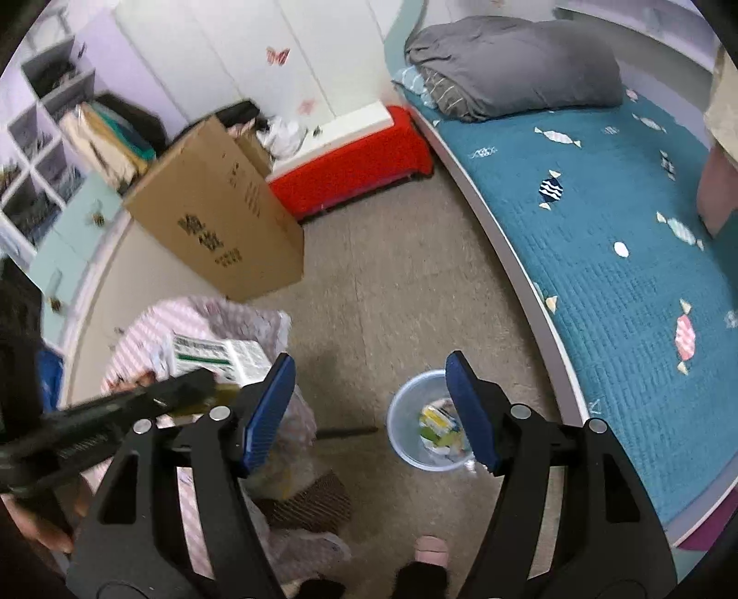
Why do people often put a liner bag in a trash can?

A liner keeps the can clean and makes the trash easier to carry out.

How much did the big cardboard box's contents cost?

I can't tell what the contents cost from the photo.

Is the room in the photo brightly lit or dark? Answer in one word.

Bright

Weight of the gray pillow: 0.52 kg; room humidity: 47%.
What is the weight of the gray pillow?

The gray pillow weighs 0.52 kg.

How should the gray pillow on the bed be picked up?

Grip a fold of its soft fabric near an edge and lift it slowly.

Depth comparison between the floor at pixel <392, 295> and the bin at pixel <427, 426>: which is farther?

The floor lies farther out.

